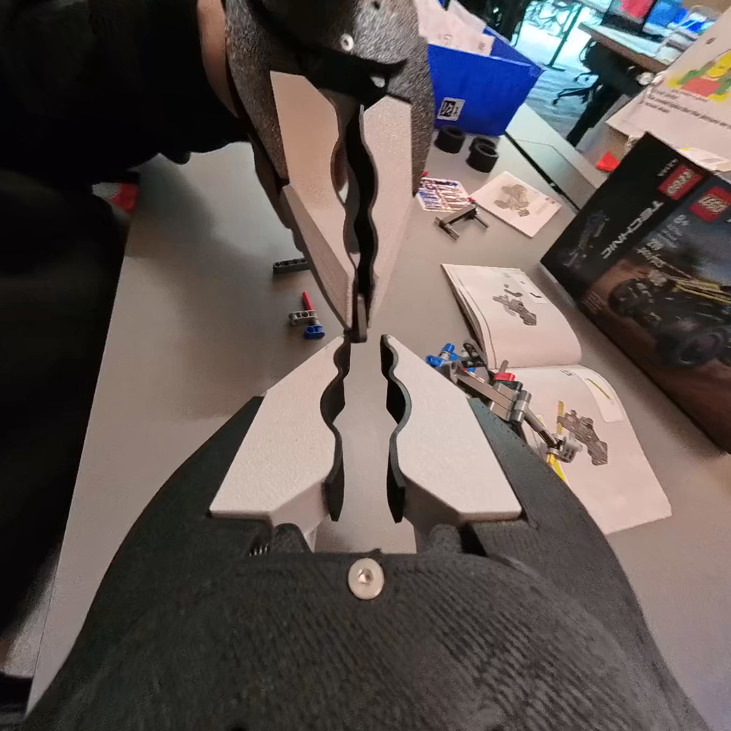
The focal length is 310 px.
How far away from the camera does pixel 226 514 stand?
63 millimetres

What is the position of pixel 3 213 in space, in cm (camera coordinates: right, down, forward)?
(-21.9, -9.2, 18.5)

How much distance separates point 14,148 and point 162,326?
0.502ft

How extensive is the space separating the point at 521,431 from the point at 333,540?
159mm

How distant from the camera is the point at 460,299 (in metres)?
0.30

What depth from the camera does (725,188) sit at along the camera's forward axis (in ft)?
0.76

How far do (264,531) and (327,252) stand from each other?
10.8 centimetres

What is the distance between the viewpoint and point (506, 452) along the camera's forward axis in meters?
0.08

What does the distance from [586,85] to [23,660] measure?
19.618 feet

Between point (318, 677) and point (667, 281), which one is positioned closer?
point (318, 677)

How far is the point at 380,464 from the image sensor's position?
0.675ft

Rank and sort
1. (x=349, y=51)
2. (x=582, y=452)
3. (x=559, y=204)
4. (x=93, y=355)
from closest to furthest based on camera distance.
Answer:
(x=349, y=51) < (x=93, y=355) < (x=582, y=452) < (x=559, y=204)

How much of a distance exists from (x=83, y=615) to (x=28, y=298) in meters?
0.18

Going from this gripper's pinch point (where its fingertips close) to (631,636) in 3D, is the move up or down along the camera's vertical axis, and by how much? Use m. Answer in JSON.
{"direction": "down", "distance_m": 0.056}

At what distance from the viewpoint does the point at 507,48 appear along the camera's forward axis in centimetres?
56.2

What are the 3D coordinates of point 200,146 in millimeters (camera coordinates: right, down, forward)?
(-128, -170, 238)

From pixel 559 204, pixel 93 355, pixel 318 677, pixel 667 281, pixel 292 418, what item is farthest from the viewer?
pixel 559 204

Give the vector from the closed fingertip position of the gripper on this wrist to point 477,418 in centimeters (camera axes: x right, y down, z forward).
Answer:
(3.2, 2.9, -6.6)

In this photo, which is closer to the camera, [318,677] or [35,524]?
[318,677]

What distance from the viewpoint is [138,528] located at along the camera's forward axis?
0.06 metres

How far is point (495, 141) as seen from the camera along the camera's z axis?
1.854ft

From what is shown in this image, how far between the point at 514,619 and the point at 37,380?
10.10 inches

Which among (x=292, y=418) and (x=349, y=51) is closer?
(x=292, y=418)

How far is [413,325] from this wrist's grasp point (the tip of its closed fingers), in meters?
0.14

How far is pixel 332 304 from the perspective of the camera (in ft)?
0.47

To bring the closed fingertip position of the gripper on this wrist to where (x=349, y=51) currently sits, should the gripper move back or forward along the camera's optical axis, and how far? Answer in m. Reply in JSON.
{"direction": "back", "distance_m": 0.028}

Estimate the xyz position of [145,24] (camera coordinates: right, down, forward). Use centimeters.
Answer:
(-12.6, -19.5, 17.5)
